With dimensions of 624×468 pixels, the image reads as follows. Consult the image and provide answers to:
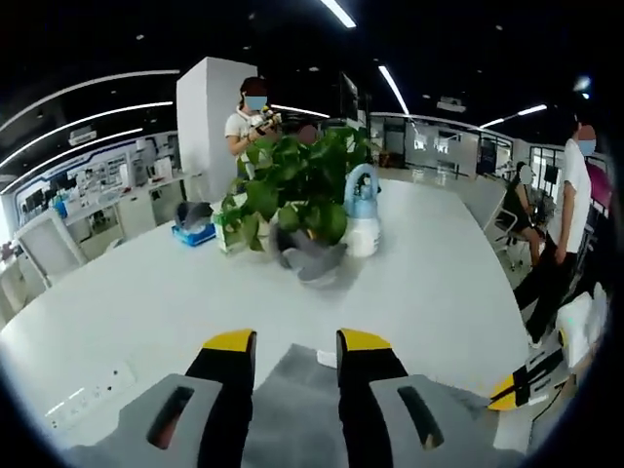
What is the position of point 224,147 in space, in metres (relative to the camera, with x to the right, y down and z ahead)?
(-1.193, -1.335, 2.724)

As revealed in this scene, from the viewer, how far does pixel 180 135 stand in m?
2.86

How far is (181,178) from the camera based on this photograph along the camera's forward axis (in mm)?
2297

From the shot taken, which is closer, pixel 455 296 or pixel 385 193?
pixel 455 296

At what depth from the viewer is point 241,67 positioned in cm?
245.1

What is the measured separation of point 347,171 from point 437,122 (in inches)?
256.22

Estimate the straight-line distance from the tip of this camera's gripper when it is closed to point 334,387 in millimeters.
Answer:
156

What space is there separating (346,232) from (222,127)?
9.819 feet

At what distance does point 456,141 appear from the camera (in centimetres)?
439.4

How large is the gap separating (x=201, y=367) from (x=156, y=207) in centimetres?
368.7

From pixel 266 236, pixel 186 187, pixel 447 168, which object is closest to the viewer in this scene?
pixel 266 236

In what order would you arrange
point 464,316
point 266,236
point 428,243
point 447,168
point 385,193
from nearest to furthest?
point 464,316 < point 266,236 < point 428,243 < point 385,193 < point 447,168

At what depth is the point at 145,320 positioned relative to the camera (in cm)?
27.9

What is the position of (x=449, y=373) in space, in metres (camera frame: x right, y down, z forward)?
(0.198, 0.186, 0.180)

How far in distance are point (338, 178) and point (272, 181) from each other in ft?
0.43

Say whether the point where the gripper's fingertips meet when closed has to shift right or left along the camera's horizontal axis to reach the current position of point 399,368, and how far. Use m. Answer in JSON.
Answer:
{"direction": "right", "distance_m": 0.042}

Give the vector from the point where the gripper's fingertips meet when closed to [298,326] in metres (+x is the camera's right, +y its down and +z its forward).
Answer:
(-0.006, 0.086, 0.173)

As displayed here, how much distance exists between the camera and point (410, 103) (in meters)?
4.68

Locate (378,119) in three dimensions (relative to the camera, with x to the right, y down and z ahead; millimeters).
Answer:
(2336, -3705, 5448)

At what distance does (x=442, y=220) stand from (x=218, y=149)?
2.93 meters

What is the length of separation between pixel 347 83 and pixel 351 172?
4.530ft

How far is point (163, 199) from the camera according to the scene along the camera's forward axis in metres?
2.93

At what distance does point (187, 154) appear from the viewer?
287.6 centimetres

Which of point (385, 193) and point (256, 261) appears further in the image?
point (385, 193)

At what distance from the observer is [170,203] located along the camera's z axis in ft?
10.07

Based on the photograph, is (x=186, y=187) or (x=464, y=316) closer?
(x=464, y=316)

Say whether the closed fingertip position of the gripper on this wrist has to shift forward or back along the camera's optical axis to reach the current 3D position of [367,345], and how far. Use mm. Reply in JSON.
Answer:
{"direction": "back", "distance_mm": 39}
